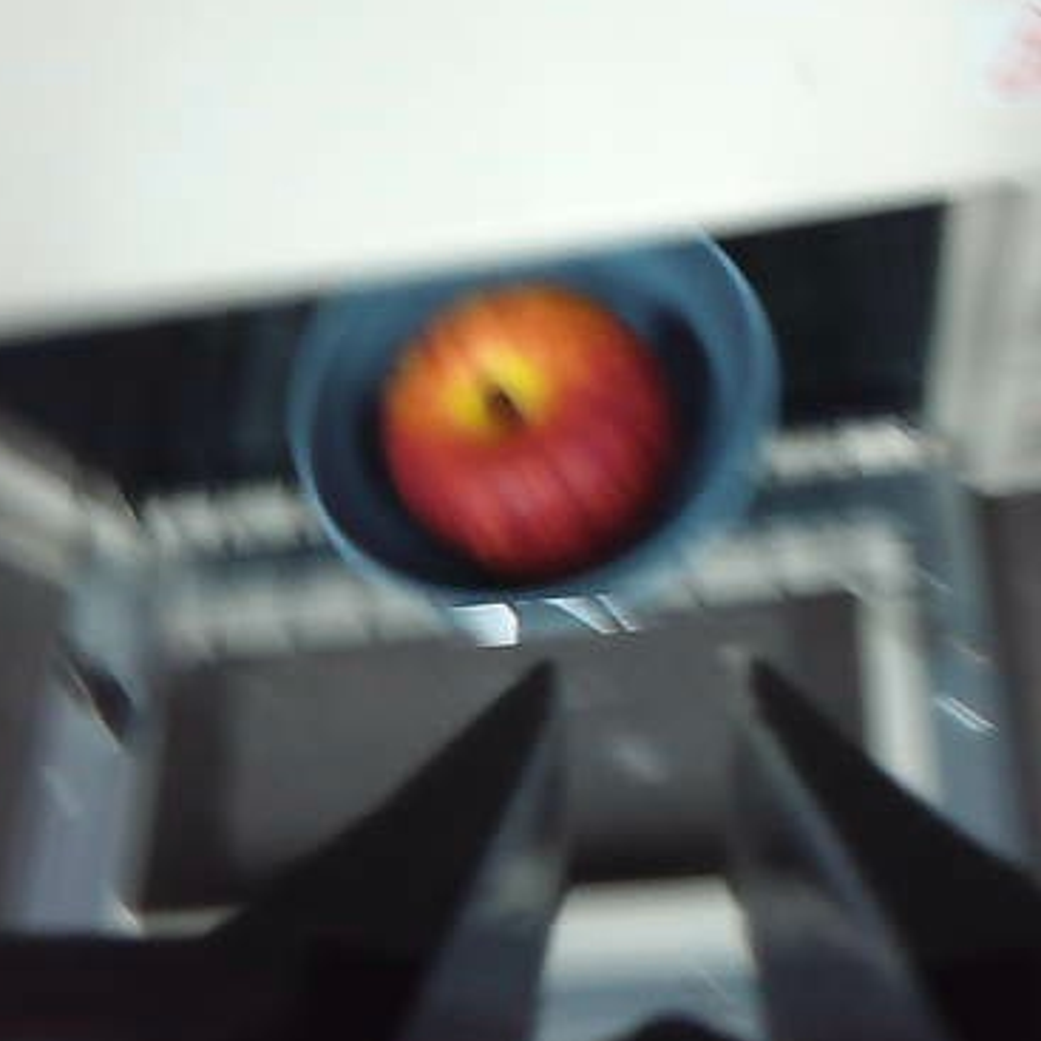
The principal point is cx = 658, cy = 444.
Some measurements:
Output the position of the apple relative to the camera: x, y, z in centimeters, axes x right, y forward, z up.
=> (-3.0, 30.2, 0.1)
